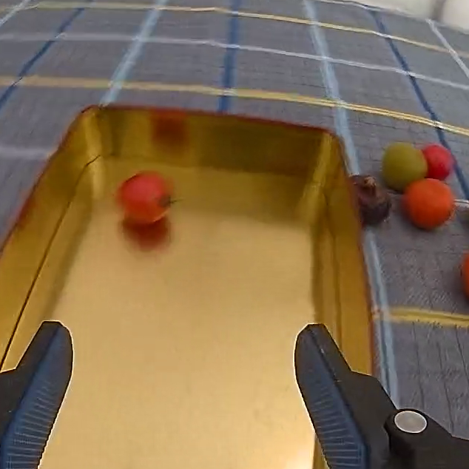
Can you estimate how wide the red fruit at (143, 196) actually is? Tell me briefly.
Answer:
1.3 in, roughly.
